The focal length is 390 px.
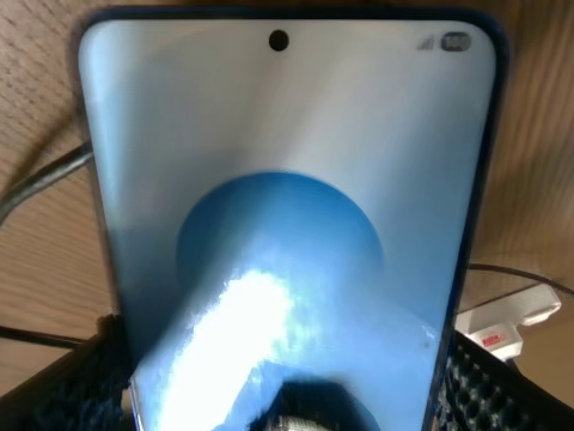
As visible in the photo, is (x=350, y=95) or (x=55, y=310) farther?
(x=55, y=310)

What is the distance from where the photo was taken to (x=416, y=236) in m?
0.075

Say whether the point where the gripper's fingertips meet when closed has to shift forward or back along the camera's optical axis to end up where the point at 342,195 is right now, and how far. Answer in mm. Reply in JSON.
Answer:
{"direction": "back", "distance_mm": 23}

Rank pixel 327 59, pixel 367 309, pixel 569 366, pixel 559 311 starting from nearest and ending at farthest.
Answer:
1. pixel 327 59
2. pixel 367 309
3. pixel 559 311
4. pixel 569 366

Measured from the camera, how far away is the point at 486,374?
0.078 metres

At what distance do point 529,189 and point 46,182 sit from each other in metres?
0.239

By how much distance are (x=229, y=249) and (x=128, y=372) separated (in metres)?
0.043

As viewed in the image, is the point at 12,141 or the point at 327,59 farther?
the point at 12,141

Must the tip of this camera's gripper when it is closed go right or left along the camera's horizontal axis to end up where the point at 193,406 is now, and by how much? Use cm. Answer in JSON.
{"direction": "left", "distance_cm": 2.1}

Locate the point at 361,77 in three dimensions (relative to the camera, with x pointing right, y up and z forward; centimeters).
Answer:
(1.2, 2.2, 6.3)

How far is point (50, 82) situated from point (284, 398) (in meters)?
0.099

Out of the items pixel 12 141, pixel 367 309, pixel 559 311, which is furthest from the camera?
pixel 559 311

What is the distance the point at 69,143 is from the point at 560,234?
34.3 centimetres

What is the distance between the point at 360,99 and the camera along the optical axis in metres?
0.064

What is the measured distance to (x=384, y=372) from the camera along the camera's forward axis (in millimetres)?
89

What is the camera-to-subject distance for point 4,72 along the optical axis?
3.69 inches

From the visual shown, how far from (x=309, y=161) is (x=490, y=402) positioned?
60 millimetres

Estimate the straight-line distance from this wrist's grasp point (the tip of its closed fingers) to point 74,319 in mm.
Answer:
169

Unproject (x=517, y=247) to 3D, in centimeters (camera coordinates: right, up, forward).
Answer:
(18.1, -2.5, 30.6)

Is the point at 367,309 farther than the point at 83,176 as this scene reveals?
No

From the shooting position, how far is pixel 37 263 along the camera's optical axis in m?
0.163

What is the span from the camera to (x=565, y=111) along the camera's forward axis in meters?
0.167

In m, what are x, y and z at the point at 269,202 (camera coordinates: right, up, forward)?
(-0.003, 0.002, 0.072)

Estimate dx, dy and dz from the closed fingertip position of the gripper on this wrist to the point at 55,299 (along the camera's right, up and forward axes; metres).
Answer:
(-0.114, -0.008, 0.097)

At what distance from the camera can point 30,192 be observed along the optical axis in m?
0.128

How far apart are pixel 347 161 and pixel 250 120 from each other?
18 millimetres

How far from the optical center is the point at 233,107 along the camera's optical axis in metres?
0.065
